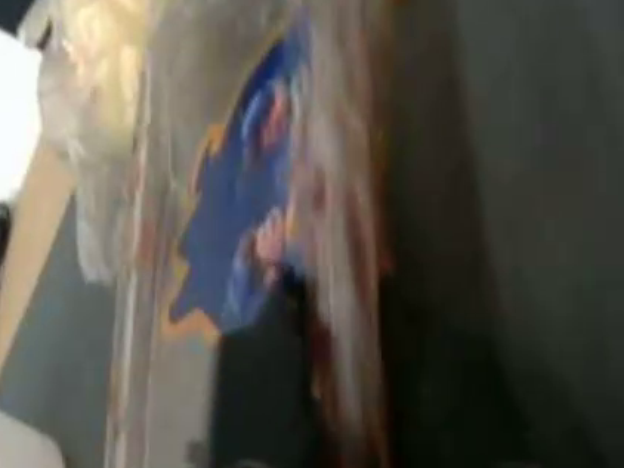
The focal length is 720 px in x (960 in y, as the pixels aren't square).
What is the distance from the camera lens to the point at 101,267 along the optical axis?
0.294 meters

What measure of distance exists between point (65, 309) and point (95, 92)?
0.189 m

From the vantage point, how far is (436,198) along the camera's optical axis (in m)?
0.158

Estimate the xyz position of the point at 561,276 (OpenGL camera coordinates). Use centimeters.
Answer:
(4.2, -0.6, -12.5)

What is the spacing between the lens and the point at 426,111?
0.552ft

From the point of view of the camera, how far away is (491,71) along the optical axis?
15.2 centimetres

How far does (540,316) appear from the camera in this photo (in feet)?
0.415

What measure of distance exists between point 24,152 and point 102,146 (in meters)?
0.622

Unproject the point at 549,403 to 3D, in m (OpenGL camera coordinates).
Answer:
(0.039, -0.021, -0.121)

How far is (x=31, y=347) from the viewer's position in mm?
524

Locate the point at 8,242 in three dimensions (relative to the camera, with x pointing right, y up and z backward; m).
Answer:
(-0.355, -0.008, -0.825)

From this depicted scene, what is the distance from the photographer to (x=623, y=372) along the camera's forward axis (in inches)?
4.36

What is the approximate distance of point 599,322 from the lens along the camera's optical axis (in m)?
0.116

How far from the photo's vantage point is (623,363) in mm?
111
